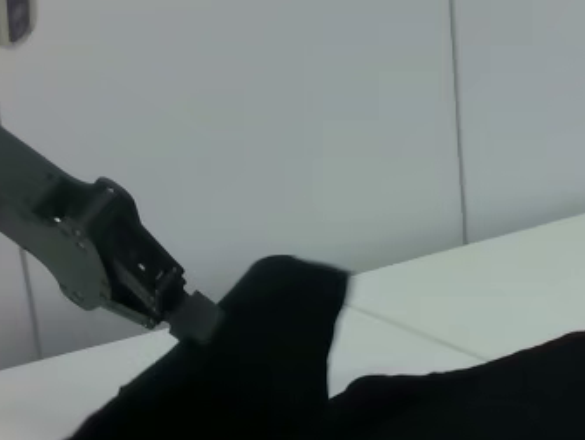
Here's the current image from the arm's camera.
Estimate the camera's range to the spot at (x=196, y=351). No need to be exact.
I'd estimate 559 millimeters.
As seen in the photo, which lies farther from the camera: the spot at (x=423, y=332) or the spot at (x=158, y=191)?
The spot at (x=158, y=191) is farther.
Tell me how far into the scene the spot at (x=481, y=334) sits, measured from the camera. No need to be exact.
723 millimeters from the camera.
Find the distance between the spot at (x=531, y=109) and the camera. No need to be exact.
Roughly 1003 millimeters from the viewpoint.
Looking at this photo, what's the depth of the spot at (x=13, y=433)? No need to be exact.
About 647 millimeters from the camera.
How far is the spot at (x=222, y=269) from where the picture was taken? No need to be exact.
Its depth is about 902 millimeters.
